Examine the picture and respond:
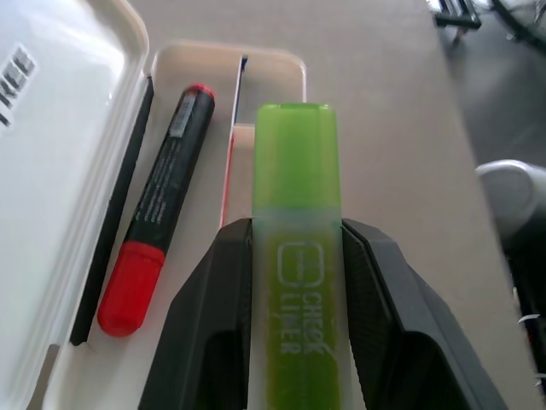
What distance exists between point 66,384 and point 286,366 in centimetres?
10.4

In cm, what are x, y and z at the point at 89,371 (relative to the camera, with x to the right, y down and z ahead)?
(-7.4, 6.7, 13.4)

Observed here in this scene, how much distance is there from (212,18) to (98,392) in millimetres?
258

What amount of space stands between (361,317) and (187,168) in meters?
0.118

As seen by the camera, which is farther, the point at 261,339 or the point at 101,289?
the point at 101,289

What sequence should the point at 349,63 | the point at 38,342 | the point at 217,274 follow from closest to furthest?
1. the point at 217,274
2. the point at 38,342
3. the point at 349,63

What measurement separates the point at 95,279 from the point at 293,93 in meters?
0.157

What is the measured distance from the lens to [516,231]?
0.329 m

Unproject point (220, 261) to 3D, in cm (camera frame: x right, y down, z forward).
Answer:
(-1.1, 1.2, 7.1)

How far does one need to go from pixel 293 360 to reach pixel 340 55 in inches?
9.34

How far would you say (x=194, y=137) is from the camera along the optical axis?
171 mm

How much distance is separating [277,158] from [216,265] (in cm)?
3.5

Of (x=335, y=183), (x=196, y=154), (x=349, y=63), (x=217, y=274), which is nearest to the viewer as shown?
(x=217, y=274)

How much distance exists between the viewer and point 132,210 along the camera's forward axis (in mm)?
169

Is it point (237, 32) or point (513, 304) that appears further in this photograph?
point (237, 32)

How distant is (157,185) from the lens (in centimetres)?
15.3

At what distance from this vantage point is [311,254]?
8.2cm

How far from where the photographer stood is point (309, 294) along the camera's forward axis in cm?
7.9

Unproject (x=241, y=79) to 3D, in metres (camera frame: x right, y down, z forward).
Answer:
(-0.020, -0.082, 0.219)

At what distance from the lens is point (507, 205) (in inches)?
13.12

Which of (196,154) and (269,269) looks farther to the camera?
(196,154)

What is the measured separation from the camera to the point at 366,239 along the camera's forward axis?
0.249 feet

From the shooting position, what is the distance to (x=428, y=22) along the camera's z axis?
28.8 cm
